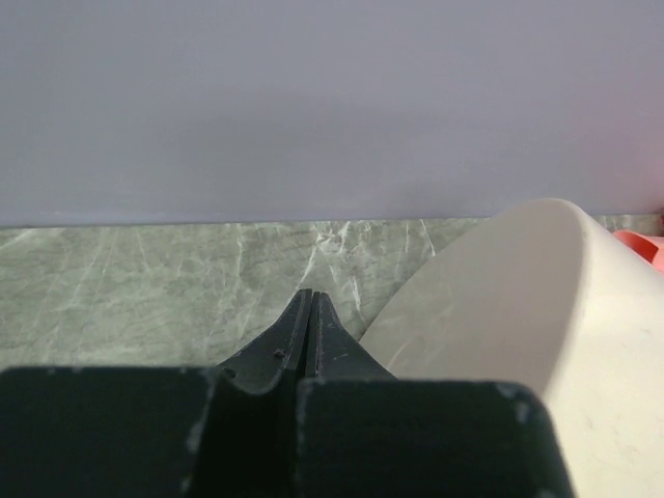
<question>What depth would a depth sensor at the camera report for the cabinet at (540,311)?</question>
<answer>~153 mm.</answer>
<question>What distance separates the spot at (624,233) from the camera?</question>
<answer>~514 mm.</answer>
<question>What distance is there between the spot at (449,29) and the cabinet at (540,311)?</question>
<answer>~144 mm.</answer>
